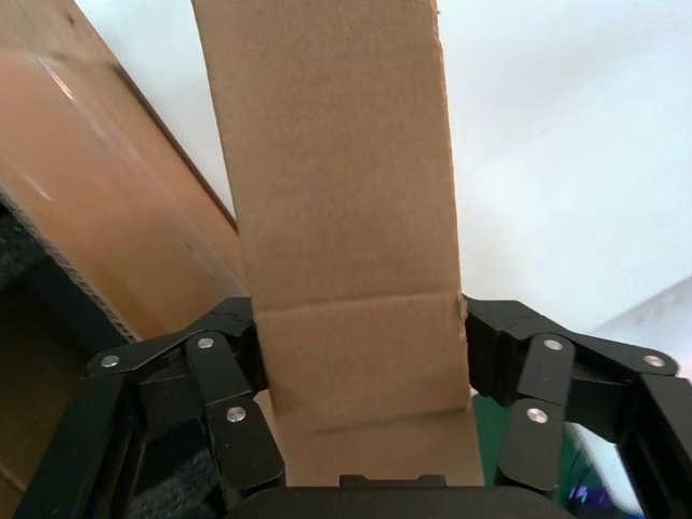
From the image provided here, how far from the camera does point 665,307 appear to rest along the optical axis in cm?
78.3

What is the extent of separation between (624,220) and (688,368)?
0.551m

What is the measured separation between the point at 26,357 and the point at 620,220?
1.954ft

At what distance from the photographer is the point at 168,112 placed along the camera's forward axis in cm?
37.3

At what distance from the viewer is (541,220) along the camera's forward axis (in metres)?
0.424

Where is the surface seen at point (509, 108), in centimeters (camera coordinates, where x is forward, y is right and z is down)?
(38.9, 13.3, -12.3)

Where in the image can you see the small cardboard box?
(345, 215)

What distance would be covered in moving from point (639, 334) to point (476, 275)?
0.517 m

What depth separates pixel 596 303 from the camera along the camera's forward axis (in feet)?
1.492

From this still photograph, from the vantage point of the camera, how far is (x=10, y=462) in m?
0.422

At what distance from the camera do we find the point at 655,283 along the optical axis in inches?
17.56

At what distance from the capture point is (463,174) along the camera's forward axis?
40.7 centimetres

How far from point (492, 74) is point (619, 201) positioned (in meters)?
0.162

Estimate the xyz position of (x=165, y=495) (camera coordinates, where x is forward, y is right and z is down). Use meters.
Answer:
(0.424, -0.167, 0.219)

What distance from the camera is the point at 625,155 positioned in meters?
0.407

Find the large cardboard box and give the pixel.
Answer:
(75, 184)
